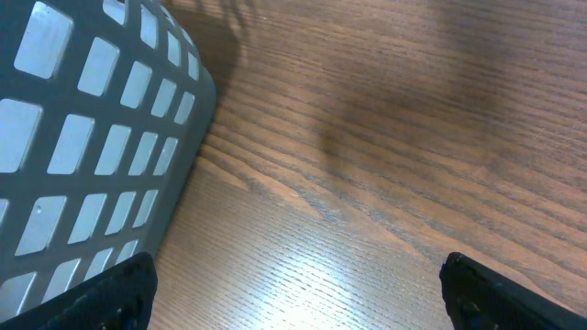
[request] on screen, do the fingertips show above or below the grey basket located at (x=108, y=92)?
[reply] below
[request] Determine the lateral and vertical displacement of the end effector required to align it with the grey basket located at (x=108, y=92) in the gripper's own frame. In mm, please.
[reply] 77 mm to the left, then 46 mm up
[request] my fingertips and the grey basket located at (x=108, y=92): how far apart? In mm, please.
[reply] roughly 104 mm
